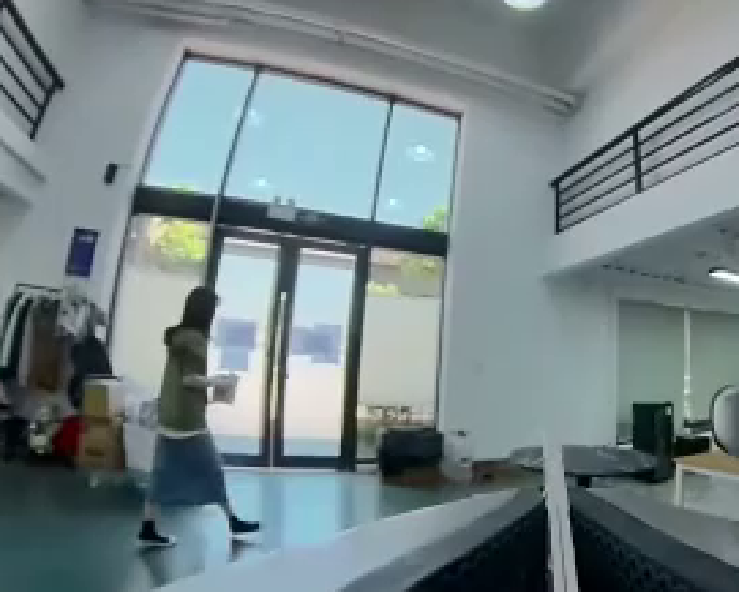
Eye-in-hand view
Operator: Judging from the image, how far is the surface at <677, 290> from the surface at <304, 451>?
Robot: 5.41 m.
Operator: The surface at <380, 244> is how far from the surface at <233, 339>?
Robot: 1.81 m.
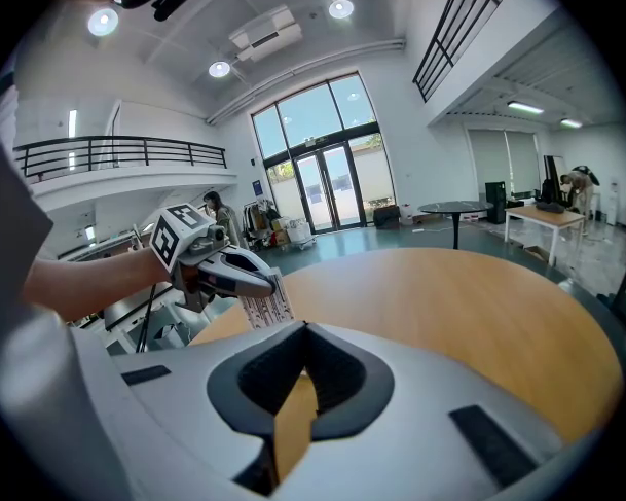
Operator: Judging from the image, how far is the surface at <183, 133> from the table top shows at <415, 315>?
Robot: 5.62 m.
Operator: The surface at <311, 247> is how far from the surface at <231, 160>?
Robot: 3.86 m.
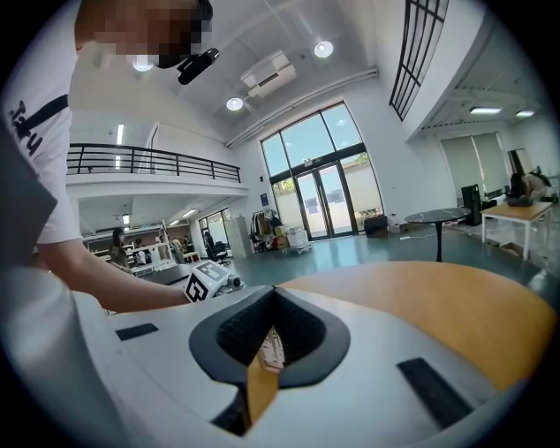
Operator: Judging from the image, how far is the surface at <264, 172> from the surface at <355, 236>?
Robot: 3.81 m.
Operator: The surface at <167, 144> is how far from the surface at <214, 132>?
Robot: 1.99 m.
